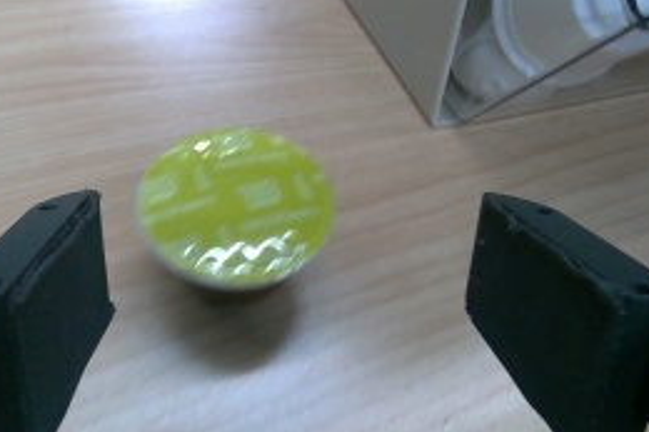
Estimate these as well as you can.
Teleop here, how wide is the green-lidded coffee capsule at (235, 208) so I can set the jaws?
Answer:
2.1 inches
